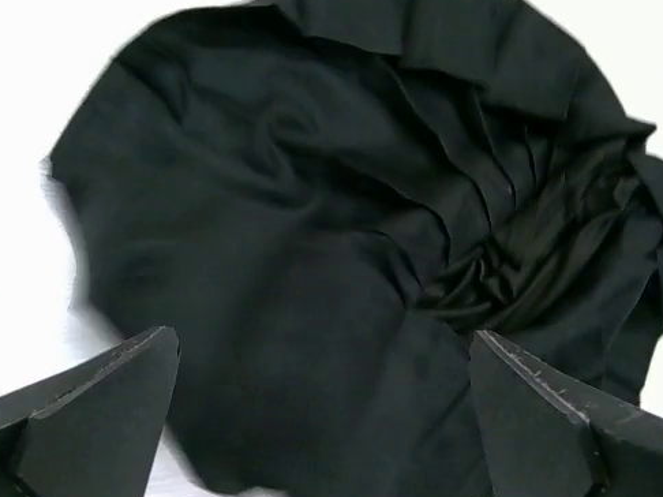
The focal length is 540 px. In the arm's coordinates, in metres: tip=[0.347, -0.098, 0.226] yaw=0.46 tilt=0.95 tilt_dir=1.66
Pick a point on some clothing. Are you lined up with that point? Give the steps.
Clothing: at (328, 176)
Going straight down, the gripper lands at: (187, 301)
Offset right in the picture ≈ 0.099 m
Offset up in the picture ≈ 0.084 m
Picture right, in the arm's axes = (cos(yaw), sin(yaw)) = (cos(0.46), sin(0.46)) = (0.896, 0.444)
Picture up, in the arm's axes = (-sin(yaw), cos(yaw)) = (-0.444, 0.896)
Move = offset right * picture right + offset up * picture up = 0.099 * (0.896, 0.444) + 0.084 * (-0.444, 0.896) = (0.051, 0.119) m
New position = tip + move = (0.347, -0.098) + (0.051, 0.119) = (0.398, 0.021) m
Length of the move = sqrt(0.051^2 + 0.119^2) = 0.129 m
Lined up (within 0.02 m)? 0.129 >= 0.02, so no
